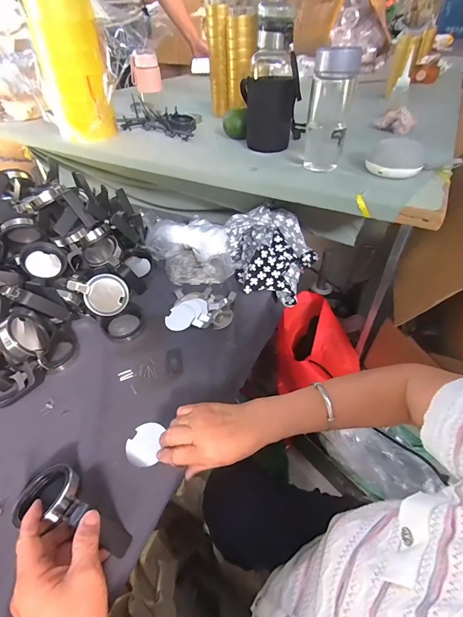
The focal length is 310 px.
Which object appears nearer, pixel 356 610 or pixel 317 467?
pixel 356 610

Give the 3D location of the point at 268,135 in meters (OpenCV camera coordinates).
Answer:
(0.078, -0.365, 0.656)

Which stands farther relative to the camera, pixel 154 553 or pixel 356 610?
pixel 154 553

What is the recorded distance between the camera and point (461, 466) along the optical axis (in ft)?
0.84

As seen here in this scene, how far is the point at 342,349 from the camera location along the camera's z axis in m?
0.83

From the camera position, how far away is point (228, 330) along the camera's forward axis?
21.76 inches

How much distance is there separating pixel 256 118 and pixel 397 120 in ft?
1.09

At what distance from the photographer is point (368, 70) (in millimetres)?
1342

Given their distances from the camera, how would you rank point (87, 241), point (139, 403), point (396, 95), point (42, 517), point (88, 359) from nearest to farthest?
point (42, 517), point (139, 403), point (88, 359), point (87, 241), point (396, 95)

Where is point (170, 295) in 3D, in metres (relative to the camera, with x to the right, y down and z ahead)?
(-0.121, -0.027, 0.620)

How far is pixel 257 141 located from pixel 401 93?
44.5 cm

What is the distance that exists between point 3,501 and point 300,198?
1.954ft

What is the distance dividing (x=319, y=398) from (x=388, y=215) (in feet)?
0.98

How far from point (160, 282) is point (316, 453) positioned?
573mm

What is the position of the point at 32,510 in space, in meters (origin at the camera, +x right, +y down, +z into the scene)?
(-0.202, 0.205, 0.315)

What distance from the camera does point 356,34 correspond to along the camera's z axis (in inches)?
50.23

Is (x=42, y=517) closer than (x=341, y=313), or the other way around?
(x=42, y=517)

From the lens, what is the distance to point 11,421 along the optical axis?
0.44m

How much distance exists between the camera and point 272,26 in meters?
0.54

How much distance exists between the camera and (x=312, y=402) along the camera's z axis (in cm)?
39.5

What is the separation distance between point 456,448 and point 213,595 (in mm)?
543

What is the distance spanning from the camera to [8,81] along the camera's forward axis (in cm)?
85.6

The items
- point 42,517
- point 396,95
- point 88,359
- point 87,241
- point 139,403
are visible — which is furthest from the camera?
point 396,95
